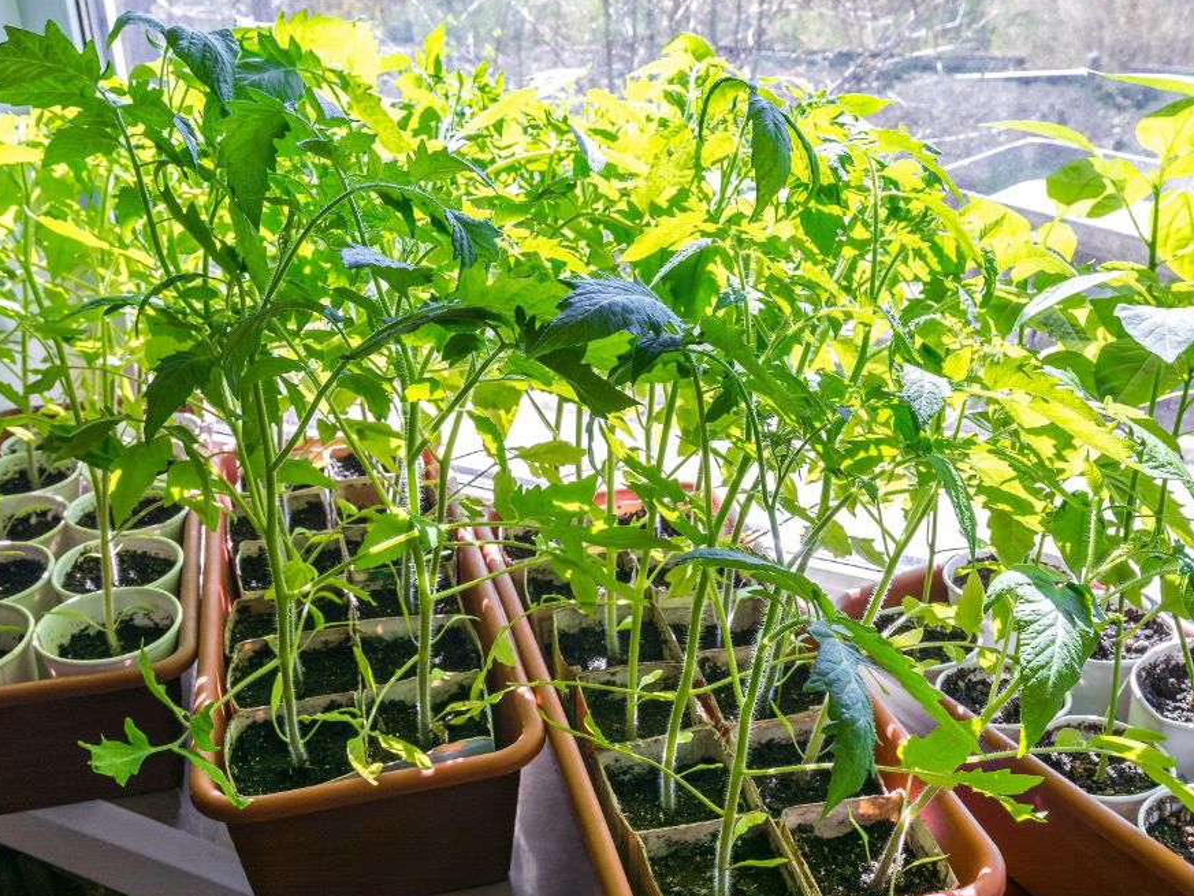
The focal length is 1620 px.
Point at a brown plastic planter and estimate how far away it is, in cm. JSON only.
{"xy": [378, 814], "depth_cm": 84.7}
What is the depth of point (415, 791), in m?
0.834
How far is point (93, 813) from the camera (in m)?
0.995
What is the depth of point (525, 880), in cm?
94.0
